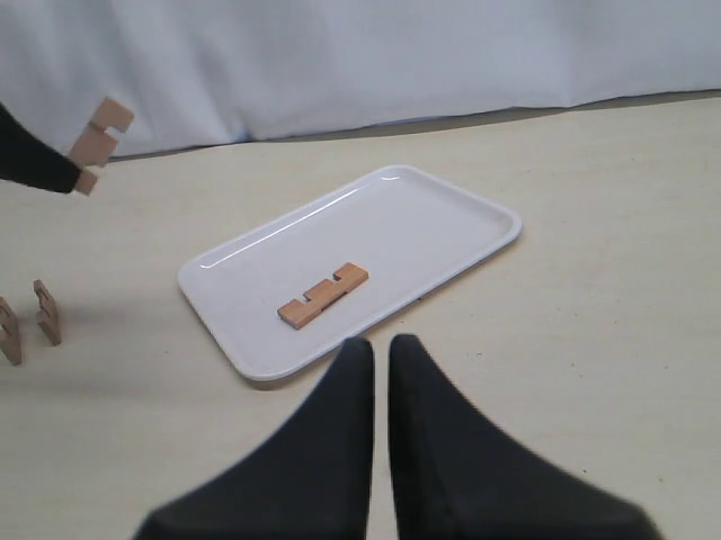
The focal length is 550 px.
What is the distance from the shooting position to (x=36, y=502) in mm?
316

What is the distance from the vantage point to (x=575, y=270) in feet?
1.35

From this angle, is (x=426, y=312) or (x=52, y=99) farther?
(x=52, y=99)

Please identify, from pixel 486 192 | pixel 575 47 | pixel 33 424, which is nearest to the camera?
pixel 33 424

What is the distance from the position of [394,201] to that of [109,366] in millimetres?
281

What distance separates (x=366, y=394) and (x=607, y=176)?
0.49m

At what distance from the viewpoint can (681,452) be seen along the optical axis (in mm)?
285

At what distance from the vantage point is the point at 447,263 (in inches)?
17.30

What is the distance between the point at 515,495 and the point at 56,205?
2.293ft

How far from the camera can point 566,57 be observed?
610 mm

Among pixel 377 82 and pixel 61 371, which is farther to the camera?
pixel 377 82

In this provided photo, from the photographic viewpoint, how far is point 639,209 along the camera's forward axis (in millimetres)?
462

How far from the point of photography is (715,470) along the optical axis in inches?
10.82

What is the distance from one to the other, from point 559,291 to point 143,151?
1.827ft

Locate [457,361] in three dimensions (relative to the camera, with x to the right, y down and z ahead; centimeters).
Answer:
(6.3, 7.3, 35.7)

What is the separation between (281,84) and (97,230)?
26.3 cm

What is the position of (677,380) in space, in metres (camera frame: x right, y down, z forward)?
(0.182, 0.076, 0.321)

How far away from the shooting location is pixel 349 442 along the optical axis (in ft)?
0.24

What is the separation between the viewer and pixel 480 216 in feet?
1.59

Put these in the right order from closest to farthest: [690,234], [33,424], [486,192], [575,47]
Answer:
[33,424] < [690,234] < [486,192] < [575,47]

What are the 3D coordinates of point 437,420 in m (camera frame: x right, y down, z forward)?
(0.011, 0.025, 0.080)

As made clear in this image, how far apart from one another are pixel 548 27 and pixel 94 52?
51.1 cm

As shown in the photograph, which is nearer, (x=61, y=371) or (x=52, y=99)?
(x=61, y=371)
